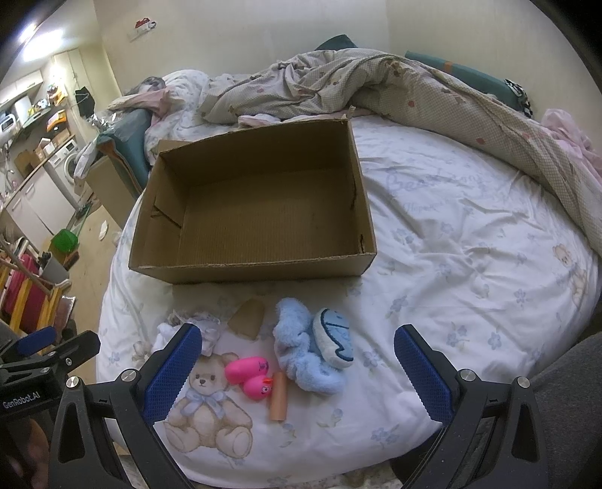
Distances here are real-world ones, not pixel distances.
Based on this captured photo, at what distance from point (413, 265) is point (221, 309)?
259mm

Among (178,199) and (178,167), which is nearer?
(178,167)

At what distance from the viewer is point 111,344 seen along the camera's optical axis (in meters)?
0.260

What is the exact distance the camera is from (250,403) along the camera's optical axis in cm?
20.7

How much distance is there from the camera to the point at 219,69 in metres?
1.153

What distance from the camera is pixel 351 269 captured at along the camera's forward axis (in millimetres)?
255

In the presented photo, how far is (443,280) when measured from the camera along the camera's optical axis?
25.2 centimetres

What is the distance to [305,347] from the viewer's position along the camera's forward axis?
205mm

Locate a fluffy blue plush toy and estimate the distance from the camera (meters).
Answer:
(312,350), 0.209 meters

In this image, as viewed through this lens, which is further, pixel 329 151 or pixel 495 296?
pixel 329 151

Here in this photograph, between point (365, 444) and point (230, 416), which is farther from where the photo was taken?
point (230, 416)

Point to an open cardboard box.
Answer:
(260, 271)

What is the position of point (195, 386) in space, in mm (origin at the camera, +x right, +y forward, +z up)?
(-120, 220, -146)

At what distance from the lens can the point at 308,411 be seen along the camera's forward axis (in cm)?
19.7

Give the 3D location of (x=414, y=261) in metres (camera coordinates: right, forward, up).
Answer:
(0.156, 0.286, -0.001)

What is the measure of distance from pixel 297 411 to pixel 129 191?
0.762m

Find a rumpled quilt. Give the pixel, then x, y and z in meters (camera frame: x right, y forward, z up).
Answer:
[414, 94], at (0.328, 0.472, 0.473)

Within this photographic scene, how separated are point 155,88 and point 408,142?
3.529 feet

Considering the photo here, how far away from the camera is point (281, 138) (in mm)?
284

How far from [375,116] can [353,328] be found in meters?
0.701

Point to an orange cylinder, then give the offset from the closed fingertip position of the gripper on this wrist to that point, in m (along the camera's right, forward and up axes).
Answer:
[278,401], offset (-0.020, 0.063, -0.098)
